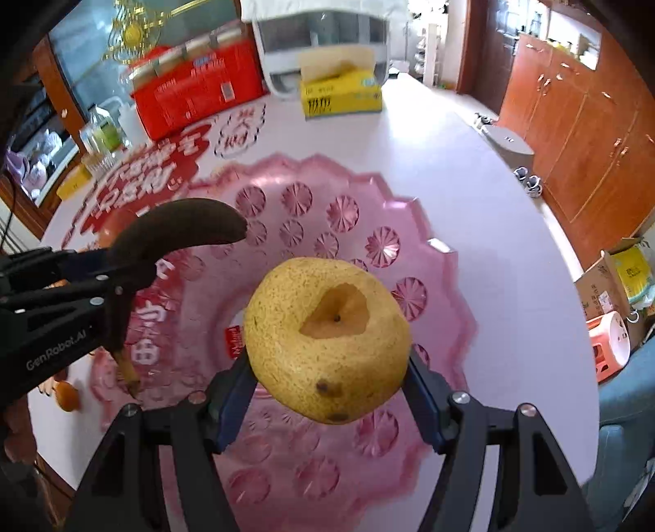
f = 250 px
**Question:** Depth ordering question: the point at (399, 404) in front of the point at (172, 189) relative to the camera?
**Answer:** Yes

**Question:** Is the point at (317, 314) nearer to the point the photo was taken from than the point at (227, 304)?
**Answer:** Yes

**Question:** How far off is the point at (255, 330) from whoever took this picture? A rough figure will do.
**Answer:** 0.09 m

